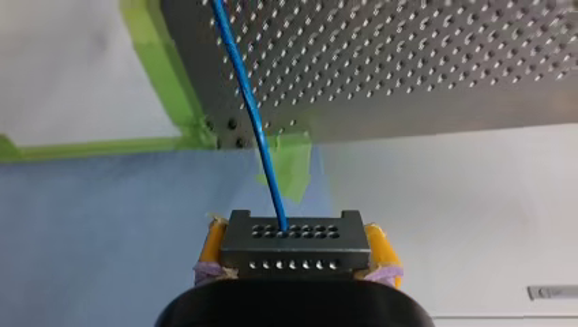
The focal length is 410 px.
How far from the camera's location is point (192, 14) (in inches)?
15.07

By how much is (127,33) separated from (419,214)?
690 mm

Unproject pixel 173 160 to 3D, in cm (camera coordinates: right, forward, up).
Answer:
(-16.5, 58.1, 2.1)

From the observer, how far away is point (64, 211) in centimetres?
67.3

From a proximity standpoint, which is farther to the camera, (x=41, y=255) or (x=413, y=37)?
(x=41, y=255)

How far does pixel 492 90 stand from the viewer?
416 millimetres

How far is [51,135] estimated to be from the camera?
1.760ft

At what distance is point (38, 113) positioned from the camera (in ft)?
1.67

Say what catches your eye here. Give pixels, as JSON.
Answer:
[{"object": "blue cable", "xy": [251, 116]}, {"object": "black connector", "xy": [293, 248]}]

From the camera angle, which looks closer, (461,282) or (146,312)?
(146,312)

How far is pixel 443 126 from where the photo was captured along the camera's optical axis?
457 mm

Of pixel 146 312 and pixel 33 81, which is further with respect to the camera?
pixel 146 312

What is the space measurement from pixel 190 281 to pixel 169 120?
1.174ft

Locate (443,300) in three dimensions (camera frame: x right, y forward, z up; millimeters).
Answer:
(297, 799, -243)

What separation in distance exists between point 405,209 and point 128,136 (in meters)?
0.60

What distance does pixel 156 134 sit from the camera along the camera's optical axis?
0.52m

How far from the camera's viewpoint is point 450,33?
0.37 meters

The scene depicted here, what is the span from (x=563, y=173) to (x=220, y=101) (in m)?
0.77
